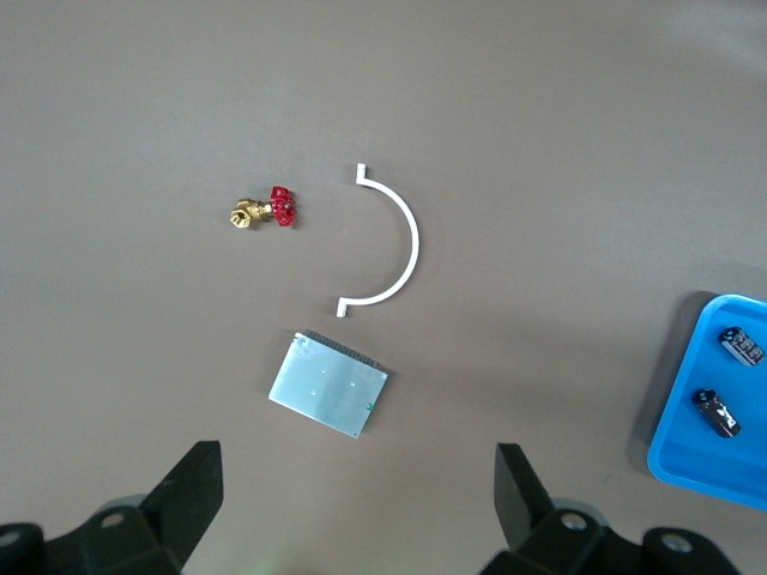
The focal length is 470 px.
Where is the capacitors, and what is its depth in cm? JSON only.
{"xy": [722, 410], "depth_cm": 59.3}
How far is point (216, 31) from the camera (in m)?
0.584
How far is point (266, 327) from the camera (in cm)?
63.1
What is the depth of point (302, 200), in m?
0.608
